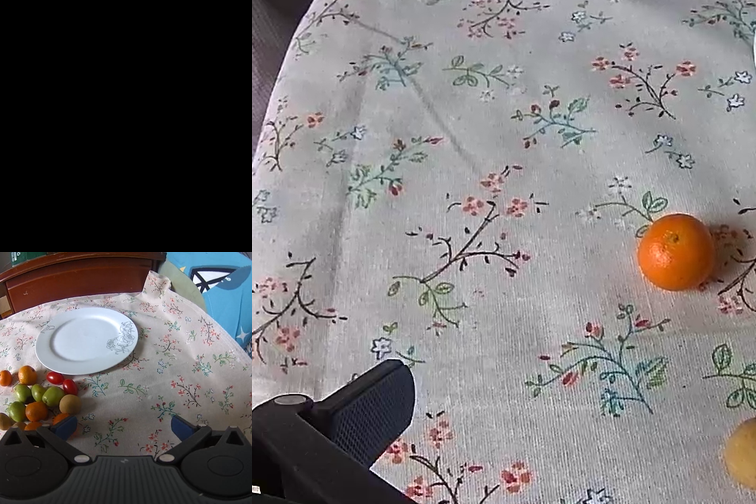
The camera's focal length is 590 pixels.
The point at x=724, y=457 is at a depth of 18.8 centimeters.
The depth of the point at x=343, y=97 minus the depth of the point at x=679, y=143 comes out to 5.6 centimeters.
The point at x=679, y=143 lies at a distance from the point at x=724, y=457 of about 14.5 centimeters.
Relative to the camera, the point at x=346, y=259 sits at a depth of 26.0 centimeters.
Weighing the point at x=294, y=326 against the point at x=278, y=169 for camera distance, the nearer is the point at x=294, y=326.
The camera is separated from the point at x=354, y=238 by 26.6 centimeters.
